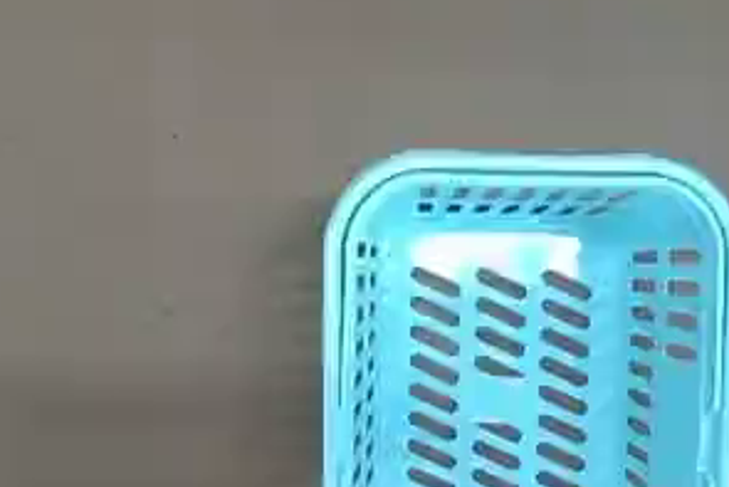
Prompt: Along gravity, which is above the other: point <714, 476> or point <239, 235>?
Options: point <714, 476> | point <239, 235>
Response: point <714, 476>

